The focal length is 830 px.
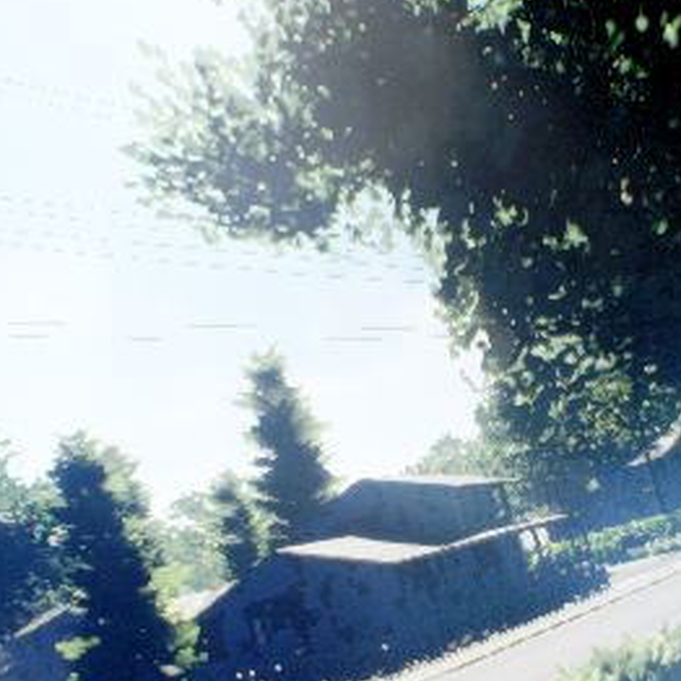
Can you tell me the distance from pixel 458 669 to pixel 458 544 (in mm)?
16599

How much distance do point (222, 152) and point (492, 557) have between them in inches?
1699

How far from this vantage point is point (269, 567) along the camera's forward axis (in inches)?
1739

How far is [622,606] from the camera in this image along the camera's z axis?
31.0m

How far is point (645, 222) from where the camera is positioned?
37.4 feet

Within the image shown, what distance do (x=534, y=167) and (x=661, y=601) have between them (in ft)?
79.3

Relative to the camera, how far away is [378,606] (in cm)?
4050

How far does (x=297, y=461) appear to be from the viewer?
7233 centimetres

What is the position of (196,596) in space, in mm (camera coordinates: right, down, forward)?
(-11282, 20610, 67828)

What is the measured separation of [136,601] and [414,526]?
16.2m

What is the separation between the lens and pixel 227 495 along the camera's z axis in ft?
268

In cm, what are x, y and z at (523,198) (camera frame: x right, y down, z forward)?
(222, -165, 1017)

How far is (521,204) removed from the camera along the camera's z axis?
10136 mm

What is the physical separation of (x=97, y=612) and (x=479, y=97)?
42.6 m

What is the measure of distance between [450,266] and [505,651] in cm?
2230

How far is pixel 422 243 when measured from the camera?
15761mm

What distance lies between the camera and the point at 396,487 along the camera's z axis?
51.9 meters

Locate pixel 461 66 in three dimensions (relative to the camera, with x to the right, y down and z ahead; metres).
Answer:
(1.32, -2.76, 9.20)
